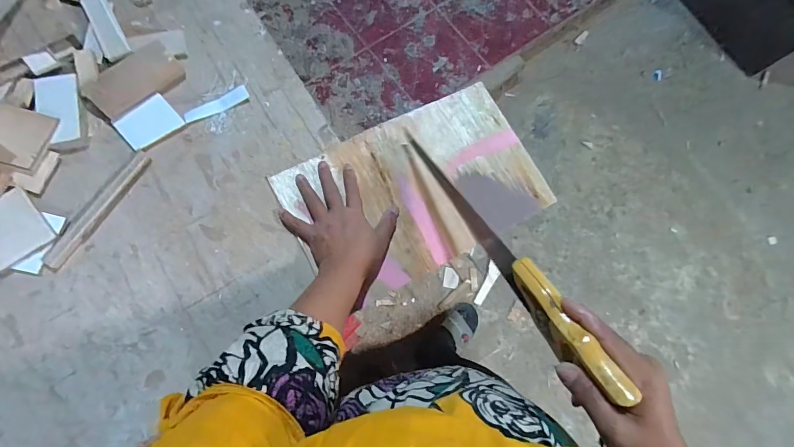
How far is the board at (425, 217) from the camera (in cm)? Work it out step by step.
Endpoints: (283, 208), (496, 103)
True size ≈ 34.3 cm
Size in the image = √((496 − 283)² + (208 − 103)²) = 237 px
Focal length ≈ 380 px
Distance = focal length × true size ÷ size in the image = 380 × 34.3 ÷ 237 = 55.0 cm
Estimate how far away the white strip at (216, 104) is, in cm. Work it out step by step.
Endpoints: (185, 122), (247, 91)
True size ≈ 10.1 cm
Size in the image = √((247 − 185)² + (122 − 91)²) = 69 px
Distance = focal length × true size ÷ size in the image = 380 × 10.1 ÷ 69 = 55.6 cm
